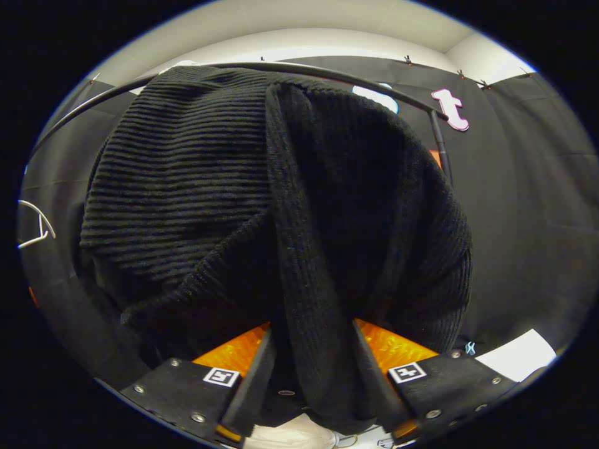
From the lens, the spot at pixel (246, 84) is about 0.090 m away.
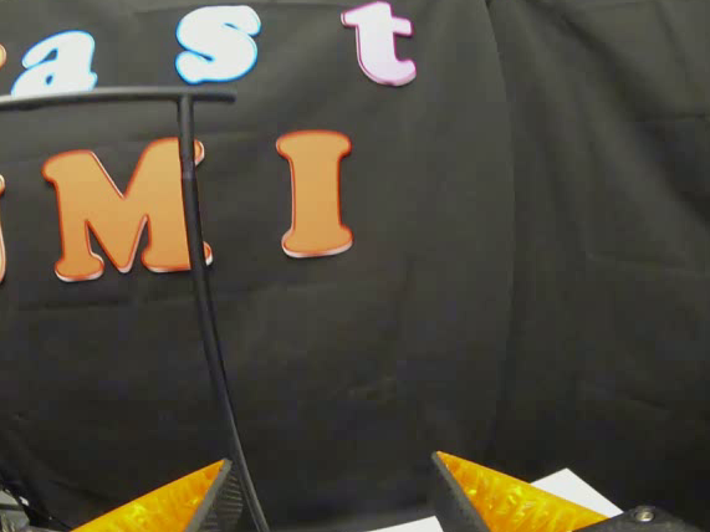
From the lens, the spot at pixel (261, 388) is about 0.969 m away.
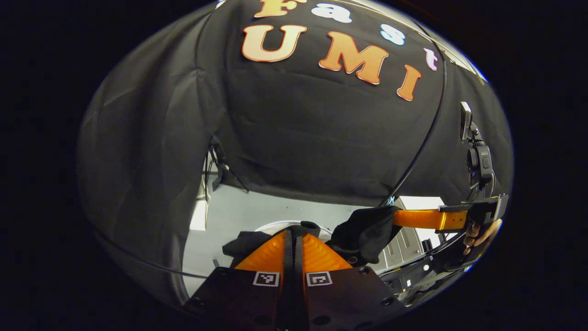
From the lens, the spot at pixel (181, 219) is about 0.633 m away.
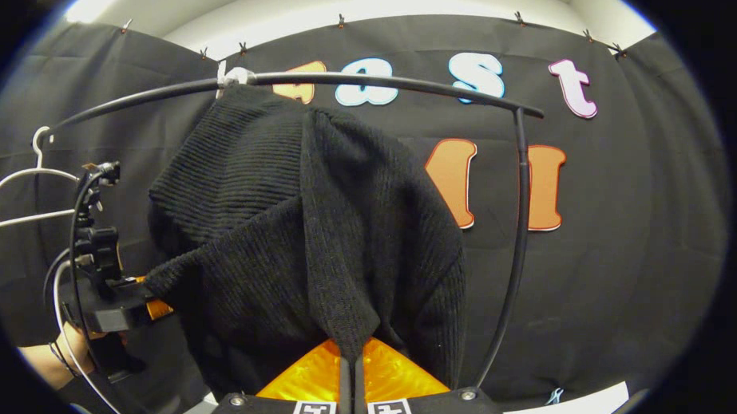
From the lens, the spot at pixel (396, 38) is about 0.908 m away.
